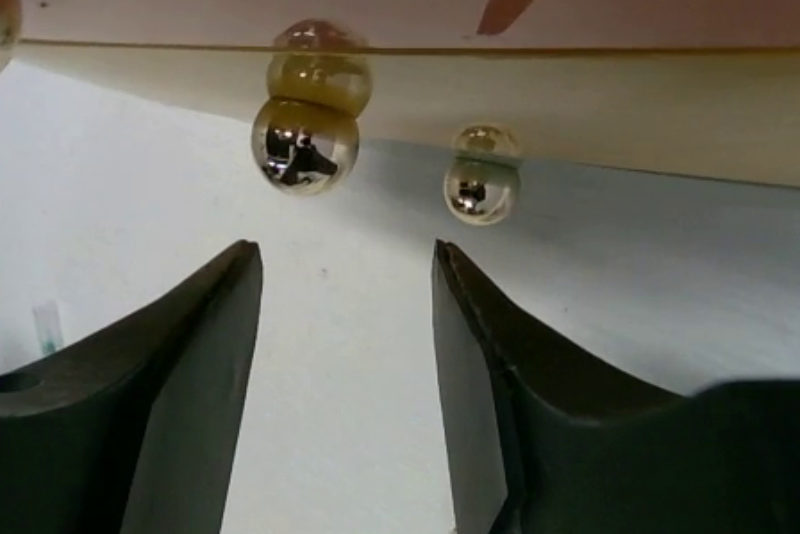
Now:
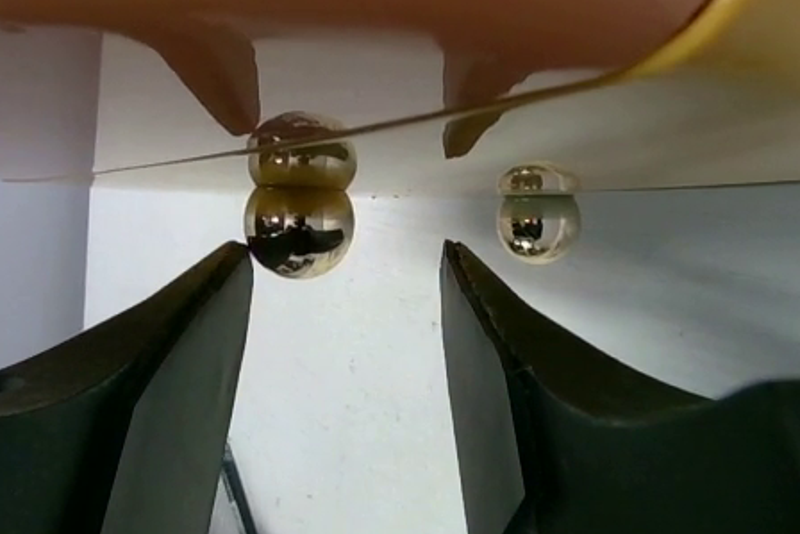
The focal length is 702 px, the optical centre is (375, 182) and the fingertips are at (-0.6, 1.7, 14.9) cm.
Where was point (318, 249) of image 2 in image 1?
[319, 170]
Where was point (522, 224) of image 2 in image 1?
[470, 185]
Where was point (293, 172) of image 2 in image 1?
[314, 88]
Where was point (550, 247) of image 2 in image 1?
[489, 211]
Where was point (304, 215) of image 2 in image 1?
[311, 134]
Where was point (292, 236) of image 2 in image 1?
[299, 154]
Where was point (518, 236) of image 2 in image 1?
[463, 195]
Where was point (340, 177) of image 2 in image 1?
[355, 103]
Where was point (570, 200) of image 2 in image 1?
[514, 172]
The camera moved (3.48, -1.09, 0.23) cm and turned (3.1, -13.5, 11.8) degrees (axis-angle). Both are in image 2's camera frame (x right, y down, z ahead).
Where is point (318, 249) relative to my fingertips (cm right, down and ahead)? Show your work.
Same point in image 1: (319, 170)
Lens distortion: small
Corrected for the turn = (319, 170) rotated by (-3.1, 13.5, -11.8) degrees = (487, 203)
Shift in x = 487 - 318 = 169 px
Pixels from centre = 487 - 375 = 112 px
Depth = (focal length * move right - pixels from centre * move ahead) / shift = (702 * 3.48 - 112 * 0.23) / 169 = (2442.96 - 25.76) / 169 = 2417.2 / 169 = 14.3 cm
Right of the camera = (x - centre x) * depth / focal length = (318 - 375) * 14.3 / 702 = -1.2 cm
Down from the camera = (y - centre y) * depth / focal length = (249 - 182) * 14.3 / 702 = 1.4 cm
From the fingertips = (right, down, depth) - fingertips = (-1.2, 1.4, 14.3) - (-0.6, 1.7, 14.9) = (-0.6, -0.3, -0.6) cm
Would the fingertips close on that exact spot? yes
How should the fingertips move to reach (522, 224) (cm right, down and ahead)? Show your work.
Same point in image 1: (470, 185)
Lens distortion: small
Corrected for the turn = (470, 185) rotated by (-3.1, 13.5, -11.8) degrees = (649, 186)
Shift in x = 649 - 522 = 127 px
Pixels from centre = 649 - 375 = 274 px
Depth = (focal length * move right - pixels from centre * move ahead) / shift = (702 * 3.48 - 274 * 0.23) / 127 = (2442.96 - 63.02) / 127 = 2379.94 / 127 = 18.7 cm
Right of the camera = (x - centre x) * depth / focal length = (522 - 375) * 18.7 / 702 = 3.9 cm
Down from the camera = (y - centre y) * depth / focal length = (224 - 182) * 18.7 / 702 = 1.1 cm
From the fingertips = (right, down, depth) - fingertips = (3.9, 1.1, 18.7) - (-0.6, 1.7, 14.9) = (4.5, -0.6, 3.8) cm
Would the fingertips close on that exact spot? no
